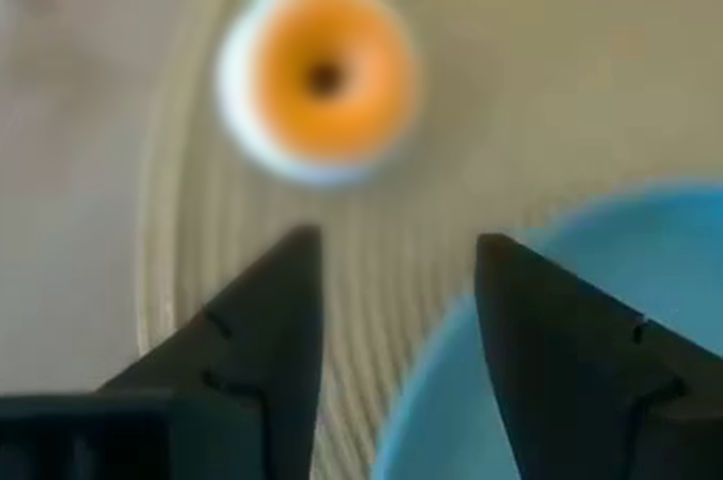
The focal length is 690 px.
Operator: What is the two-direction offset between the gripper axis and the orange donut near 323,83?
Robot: Roughly 1.6 centimetres to the left and 1.3 centimetres up.
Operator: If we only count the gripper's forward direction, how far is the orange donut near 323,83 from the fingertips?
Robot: 6.2 centimetres from the fingertips.
